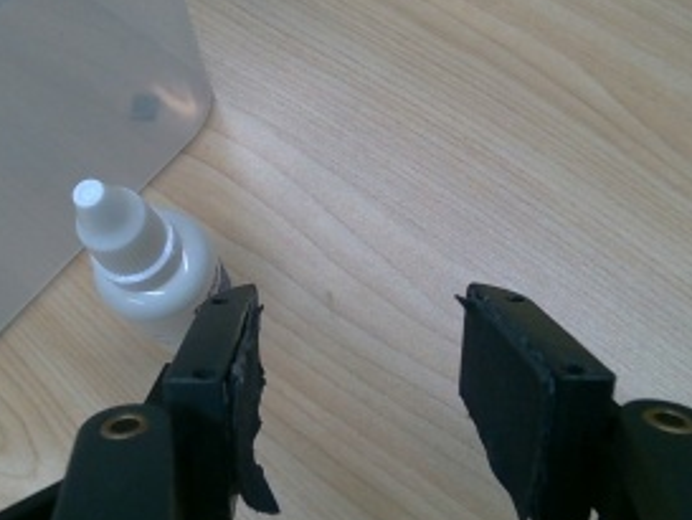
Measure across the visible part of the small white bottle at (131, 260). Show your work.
Real size ≈ 2.6 cm
Opposite edges: (103, 292), (176, 211)
Apparent size = √((176 - 103)² + (292 - 211)²) = 109 px
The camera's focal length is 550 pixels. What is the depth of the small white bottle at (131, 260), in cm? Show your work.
Distance from the camera = focal length · real size / apparent size = 550 · 2.6 / 109 = 13.1 cm
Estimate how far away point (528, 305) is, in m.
0.09
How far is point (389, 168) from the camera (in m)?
0.20
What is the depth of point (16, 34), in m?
0.13
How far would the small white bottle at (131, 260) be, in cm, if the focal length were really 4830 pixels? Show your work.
Distance from the camera = focal length · real size / apparent size = 4830 · 2.6 / 109 = 115.2 cm
